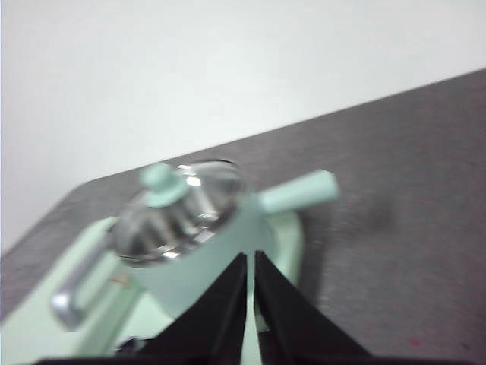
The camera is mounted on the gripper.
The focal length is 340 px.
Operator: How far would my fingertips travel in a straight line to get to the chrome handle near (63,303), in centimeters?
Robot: About 30.2 centimetres.
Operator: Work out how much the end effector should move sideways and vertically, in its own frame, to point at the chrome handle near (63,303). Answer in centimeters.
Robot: Left by 18.5 centimetres, down by 16.5 centimetres.
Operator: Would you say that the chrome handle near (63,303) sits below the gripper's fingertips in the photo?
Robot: Yes.
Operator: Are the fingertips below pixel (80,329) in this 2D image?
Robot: No.
